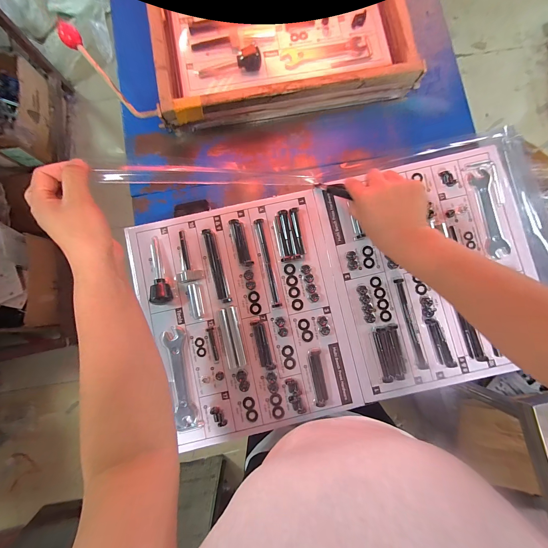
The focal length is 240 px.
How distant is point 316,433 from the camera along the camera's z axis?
0.317 m

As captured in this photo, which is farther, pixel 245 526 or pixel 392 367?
pixel 392 367

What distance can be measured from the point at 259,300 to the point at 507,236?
1.473 feet

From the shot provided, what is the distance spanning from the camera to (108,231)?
0.947 feet

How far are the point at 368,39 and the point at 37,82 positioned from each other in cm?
202.6

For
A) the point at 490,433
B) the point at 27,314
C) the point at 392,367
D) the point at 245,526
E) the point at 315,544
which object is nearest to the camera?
the point at 315,544

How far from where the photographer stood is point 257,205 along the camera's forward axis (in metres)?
0.441

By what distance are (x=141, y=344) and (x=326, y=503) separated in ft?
0.814

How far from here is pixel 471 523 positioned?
0.523 feet

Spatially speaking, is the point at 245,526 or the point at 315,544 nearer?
the point at 315,544

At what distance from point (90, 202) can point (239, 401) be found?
1.167 feet

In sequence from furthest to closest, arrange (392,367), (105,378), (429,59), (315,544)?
(429,59) > (392,367) > (105,378) > (315,544)

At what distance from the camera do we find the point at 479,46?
73.17 inches

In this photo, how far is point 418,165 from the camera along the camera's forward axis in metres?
0.445

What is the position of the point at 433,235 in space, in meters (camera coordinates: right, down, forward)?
(0.189, -0.045, 0.291)

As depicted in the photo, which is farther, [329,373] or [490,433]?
[490,433]

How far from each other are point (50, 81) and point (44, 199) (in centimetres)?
213.9

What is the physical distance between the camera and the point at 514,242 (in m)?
0.427

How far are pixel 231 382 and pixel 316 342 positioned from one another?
159mm

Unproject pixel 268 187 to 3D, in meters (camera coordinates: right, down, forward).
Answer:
(-0.010, -0.167, 0.471)

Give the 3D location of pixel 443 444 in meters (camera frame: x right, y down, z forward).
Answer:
(0.810, 0.815, 1.165)

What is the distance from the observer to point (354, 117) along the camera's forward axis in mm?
491

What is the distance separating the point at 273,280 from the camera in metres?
0.424
